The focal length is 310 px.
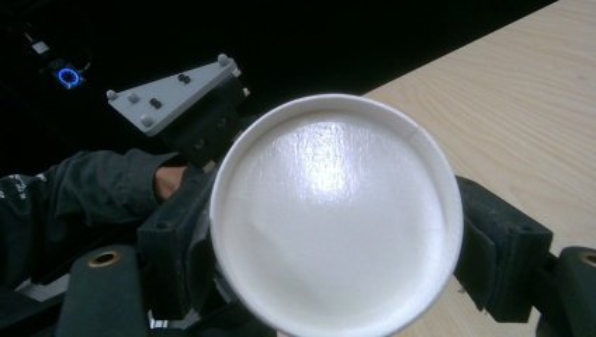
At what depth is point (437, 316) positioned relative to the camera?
22.0 cm

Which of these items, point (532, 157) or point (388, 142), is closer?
point (388, 142)

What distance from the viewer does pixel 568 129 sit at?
0.29m

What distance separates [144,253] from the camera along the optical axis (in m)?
0.07

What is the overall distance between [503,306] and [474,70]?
43.0 cm

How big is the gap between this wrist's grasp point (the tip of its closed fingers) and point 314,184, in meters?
0.03

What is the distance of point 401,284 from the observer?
75 millimetres

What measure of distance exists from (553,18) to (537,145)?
0.879ft

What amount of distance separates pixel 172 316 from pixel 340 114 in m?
0.07

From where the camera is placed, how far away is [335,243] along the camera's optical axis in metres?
0.08

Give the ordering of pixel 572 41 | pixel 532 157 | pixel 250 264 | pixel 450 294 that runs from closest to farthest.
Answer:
pixel 250 264 < pixel 450 294 < pixel 532 157 < pixel 572 41

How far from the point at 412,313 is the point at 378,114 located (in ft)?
0.16

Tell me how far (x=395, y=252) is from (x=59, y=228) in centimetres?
43.4

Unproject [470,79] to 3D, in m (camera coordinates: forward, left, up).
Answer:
(0.405, -0.230, 0.119)

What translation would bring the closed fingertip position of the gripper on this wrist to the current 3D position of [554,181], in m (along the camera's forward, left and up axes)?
(0.144, -0.209, -0.005)

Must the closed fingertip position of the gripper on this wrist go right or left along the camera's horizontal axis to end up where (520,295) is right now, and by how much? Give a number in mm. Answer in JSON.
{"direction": "right", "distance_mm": 41}

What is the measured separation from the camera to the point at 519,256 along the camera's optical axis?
6.6 cm

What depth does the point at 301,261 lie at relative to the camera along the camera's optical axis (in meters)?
0.08

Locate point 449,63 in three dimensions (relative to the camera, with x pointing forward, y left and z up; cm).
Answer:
(45.4, -22.6, 15.6)

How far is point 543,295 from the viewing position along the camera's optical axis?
64 millimetres

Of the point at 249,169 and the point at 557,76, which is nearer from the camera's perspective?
the point at 249,169

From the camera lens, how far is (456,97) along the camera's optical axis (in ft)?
1.28

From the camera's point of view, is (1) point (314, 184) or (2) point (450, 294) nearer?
(1) point (314, 184)

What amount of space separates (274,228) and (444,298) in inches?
8.07

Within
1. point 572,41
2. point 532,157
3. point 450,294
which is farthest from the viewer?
point 572,41

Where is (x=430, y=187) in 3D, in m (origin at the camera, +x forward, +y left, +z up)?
(0.080, -0.035, -0.005)

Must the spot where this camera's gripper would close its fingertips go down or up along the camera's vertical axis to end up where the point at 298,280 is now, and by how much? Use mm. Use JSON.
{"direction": "down", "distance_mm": 21}
